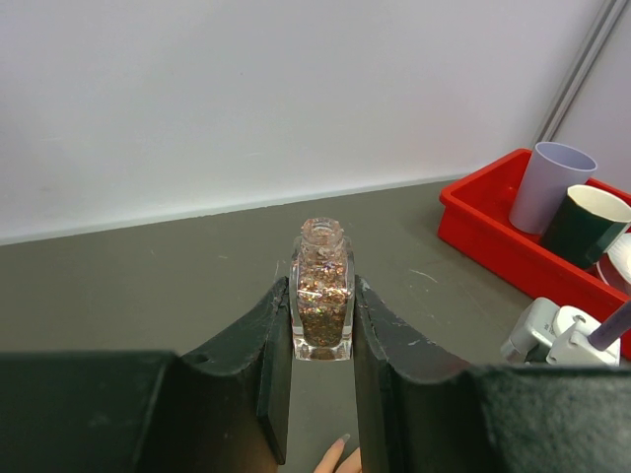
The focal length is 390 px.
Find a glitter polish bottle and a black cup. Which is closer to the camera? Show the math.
Glitter polish bottle: pixel (322, 268), depth ≈ 12.2 cm
Black cup: pixel (593, 217), depth ≈ 47.6 cm
Depths: 12.2 < 47.6
Closer: glitter polish bottle
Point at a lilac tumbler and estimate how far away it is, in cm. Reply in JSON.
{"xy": [557, 167], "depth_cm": 54.0}
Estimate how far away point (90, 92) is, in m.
0.43
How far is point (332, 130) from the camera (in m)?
0.60
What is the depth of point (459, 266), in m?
0.54
